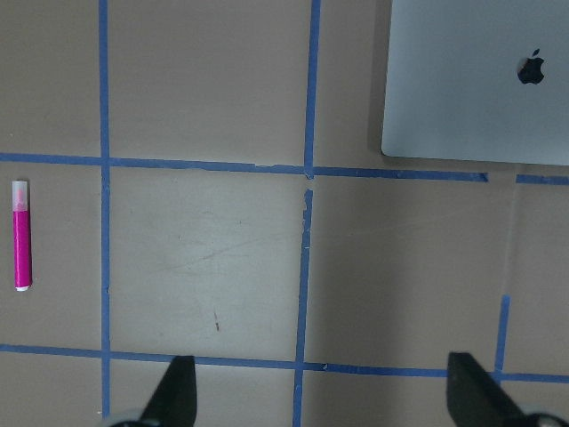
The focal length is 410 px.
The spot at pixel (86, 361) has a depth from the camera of 52 centimeters.
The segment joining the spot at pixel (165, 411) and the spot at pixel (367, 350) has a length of 43 centimeters.
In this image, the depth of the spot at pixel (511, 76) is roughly 45 centimeters.
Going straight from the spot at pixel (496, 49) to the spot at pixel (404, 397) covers 42 centimeters.
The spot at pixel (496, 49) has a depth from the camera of 45 centimeters.
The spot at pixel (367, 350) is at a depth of 50 centimeters.
